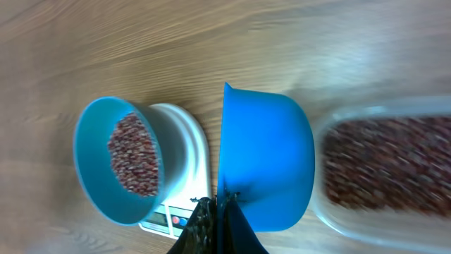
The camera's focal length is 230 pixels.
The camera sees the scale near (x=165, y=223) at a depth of 37.9 cm.
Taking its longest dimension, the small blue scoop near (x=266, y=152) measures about 6.8 cm.
